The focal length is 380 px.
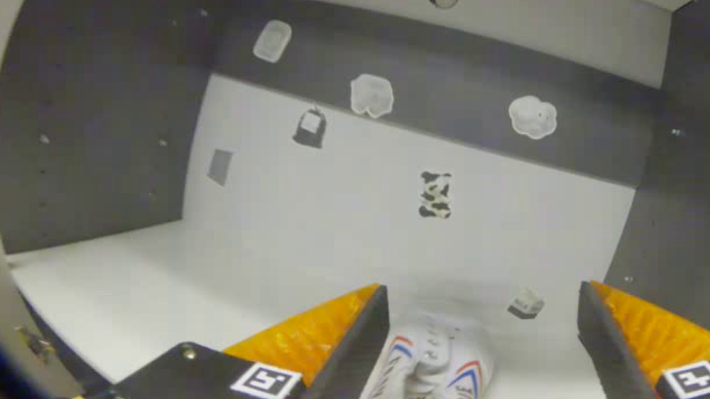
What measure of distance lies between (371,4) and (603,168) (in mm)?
321

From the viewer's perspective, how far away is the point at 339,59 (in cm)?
37.5

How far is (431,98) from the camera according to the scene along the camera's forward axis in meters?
0.35

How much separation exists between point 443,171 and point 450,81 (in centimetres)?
10.5

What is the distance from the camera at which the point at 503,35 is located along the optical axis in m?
0.32

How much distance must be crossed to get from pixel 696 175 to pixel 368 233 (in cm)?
32.1

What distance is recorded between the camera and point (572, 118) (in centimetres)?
31.3

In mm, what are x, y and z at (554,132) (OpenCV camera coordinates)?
(196, -73, 322)

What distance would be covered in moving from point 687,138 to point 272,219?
17.13 inches

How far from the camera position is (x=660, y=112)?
263mm

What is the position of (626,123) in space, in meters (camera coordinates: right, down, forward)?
(0.270, -0.082, 0.293)

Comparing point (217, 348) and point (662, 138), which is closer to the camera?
point (662, 138)

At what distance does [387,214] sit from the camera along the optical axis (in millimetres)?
392

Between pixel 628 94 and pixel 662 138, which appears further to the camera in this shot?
pixel 628 94

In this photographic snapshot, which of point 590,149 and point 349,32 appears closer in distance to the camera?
point 590,149

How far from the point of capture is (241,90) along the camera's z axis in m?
0.41

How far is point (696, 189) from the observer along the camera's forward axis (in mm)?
186

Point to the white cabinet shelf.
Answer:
(124, 302)
